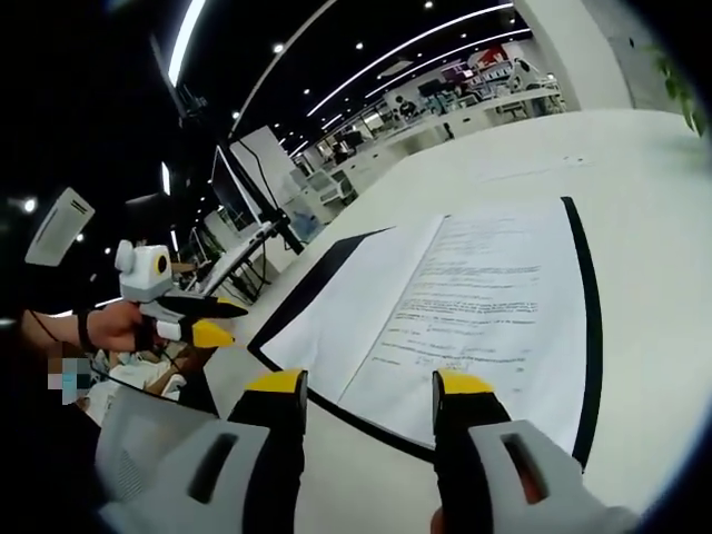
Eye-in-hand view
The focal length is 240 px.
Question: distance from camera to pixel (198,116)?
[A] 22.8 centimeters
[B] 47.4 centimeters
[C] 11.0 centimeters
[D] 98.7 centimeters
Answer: B

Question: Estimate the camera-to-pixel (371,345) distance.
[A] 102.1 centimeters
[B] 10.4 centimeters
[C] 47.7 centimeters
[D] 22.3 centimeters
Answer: D

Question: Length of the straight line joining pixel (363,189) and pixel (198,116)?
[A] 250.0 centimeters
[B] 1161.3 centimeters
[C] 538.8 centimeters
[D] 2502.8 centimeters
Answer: A

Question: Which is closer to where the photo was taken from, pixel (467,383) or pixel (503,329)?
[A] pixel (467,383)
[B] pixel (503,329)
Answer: A

